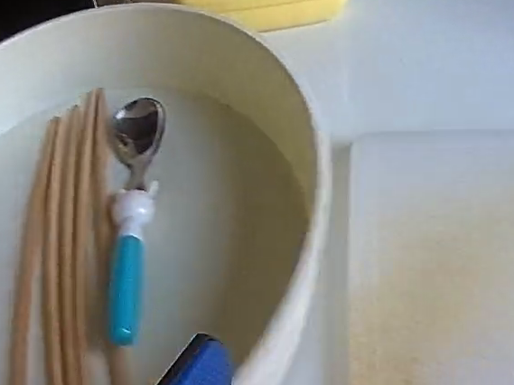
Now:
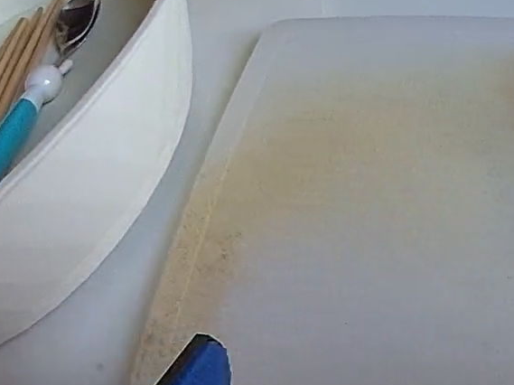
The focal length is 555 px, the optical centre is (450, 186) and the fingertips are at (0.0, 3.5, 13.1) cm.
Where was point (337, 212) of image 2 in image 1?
[495, 332]
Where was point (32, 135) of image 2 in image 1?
[144, 271]
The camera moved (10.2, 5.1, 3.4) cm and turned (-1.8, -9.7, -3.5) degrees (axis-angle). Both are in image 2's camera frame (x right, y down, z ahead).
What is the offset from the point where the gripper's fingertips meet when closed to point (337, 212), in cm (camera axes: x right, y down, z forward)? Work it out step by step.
In image 1: (495, 332)
Lens distortion: small
Without the rotation = (495, 332) rotated by (1.8, 9.7, 3.5) degrees = (582, 323)
Disparity in x = 582 − 337 = 245 px
Pixels from centre = 582 − 450 = 132 px
Depth = (focal length × move right − pixels from centre × move ahead) ÷ disparity = (555 × 10.2 − 132 × 3.4) ÷ 245 = (5661 − 448.8) ÷ 245 = 5212.2 ÷ 245 = 21.3 cm
Right of the camera = (x − centre x) × depth ÷ focal length = (337 − 450) × 21.3 ÷ 555 = -4.3 cm
Down from the camera = (y − centre y) × depth ÷ focal length = (212 − 186) × 21.3 ÷ 555 = 1.0 cm
Offset = (right, down, depth) − fingertips = (-4.3, 1.0, 21.3) − (0.0, 3.5, 13.1) = (-4.3, -2.5, 8.2) cm
Between the fingers? no
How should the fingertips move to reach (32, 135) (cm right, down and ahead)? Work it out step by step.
In image 1: (144, 271)
Lens distortion: too large to triangulate
Estimated depth ≈ 22.3 cm
Right of the camera ≈ -21.4 cm
Down from the camera ≈ -2.6 cm
Offset = (right, down, depth) − fingertips = (-21.4, -2.6, 22.3) − (0.0, 3.5, 13.1) = (-21.4, -6.1, 9.2) cm
Between the fingers? no
